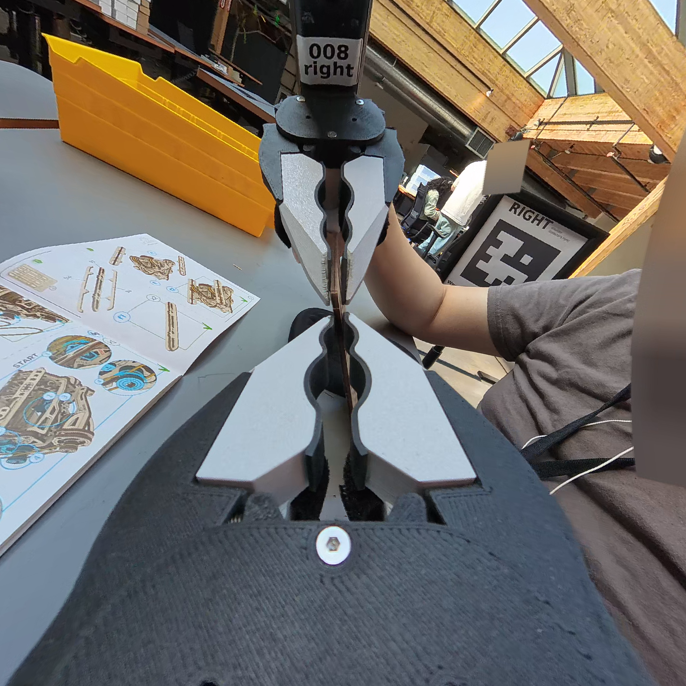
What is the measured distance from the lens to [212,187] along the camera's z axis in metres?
0.413

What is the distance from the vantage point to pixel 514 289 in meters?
0.414

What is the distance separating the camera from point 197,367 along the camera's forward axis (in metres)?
0.228

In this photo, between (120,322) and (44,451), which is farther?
(120,322)

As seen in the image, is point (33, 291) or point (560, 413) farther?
point (560, 413)

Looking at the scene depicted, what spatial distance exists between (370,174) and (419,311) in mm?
283

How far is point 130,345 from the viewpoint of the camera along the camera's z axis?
0.209 m

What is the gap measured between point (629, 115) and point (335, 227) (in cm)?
554.1

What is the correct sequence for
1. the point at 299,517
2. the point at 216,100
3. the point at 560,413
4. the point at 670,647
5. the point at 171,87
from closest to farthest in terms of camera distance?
the point at 299,517 → the point at 670,647 → the point at 560,413 → the point at 171,87 → the point at 216,100

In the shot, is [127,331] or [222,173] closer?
[127,331]

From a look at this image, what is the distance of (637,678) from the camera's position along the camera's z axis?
0.040m

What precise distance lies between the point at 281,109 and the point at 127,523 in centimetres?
23.3

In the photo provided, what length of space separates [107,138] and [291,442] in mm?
505

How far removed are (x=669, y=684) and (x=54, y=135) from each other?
802 mm

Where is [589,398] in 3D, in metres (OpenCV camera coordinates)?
(0.270, 0.061, 0.317)

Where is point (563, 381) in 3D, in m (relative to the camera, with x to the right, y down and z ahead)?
(0.257, 0.044, 0.336)

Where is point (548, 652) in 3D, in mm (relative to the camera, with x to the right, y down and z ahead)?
(28, 42, 39)

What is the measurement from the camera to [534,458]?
0.307m

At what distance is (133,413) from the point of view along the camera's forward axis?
0.560 feet

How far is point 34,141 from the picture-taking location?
343 millimetres

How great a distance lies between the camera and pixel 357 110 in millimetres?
197

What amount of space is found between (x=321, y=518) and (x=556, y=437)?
256 millimetres

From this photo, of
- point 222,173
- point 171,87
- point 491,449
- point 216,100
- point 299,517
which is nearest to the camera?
point 491,449
